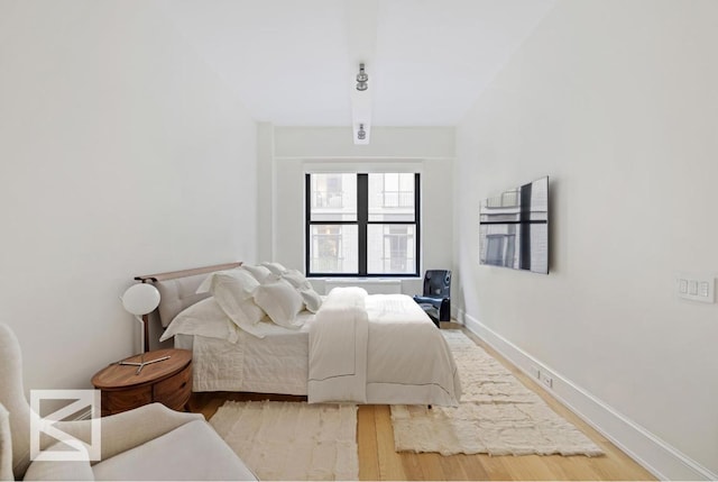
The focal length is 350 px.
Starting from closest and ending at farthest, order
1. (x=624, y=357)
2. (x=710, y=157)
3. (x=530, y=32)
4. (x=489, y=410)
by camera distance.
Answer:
(x=710, y=157) < (x=624, y=357) < (x=489, y=410) < (x=530, y=32)

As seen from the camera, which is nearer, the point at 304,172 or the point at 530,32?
the point at 530,32

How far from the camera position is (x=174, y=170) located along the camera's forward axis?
292 centimetres

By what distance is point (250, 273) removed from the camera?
3.19 meters

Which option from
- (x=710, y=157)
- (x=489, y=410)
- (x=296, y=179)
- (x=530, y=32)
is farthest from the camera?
(x=296, y=179)

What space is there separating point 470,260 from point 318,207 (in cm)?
253

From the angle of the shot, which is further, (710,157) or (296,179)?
(296,179)

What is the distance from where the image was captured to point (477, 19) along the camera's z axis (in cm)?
282

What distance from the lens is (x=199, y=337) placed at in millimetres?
2492

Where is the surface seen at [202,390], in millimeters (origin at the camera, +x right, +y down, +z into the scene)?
(-1120, 1067, 2475)

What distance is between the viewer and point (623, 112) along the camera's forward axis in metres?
2.00

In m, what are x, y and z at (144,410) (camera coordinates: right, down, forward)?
(-0.85, 0.67, 1.37)

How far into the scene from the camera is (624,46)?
1.98m

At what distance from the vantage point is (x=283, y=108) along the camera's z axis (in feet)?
15.3

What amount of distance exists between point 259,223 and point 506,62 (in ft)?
12.4

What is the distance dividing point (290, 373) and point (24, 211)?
1.75m

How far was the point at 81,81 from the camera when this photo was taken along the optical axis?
1.93 m

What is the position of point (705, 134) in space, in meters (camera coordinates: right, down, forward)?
(1.55, -0.48, 1.55)

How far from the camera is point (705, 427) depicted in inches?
61.5

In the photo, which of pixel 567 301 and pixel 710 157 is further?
pixel 567 301

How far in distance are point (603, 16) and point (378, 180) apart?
12.2 feet

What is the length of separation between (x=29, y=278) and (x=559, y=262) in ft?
10.6

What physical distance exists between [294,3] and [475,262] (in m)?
3.48
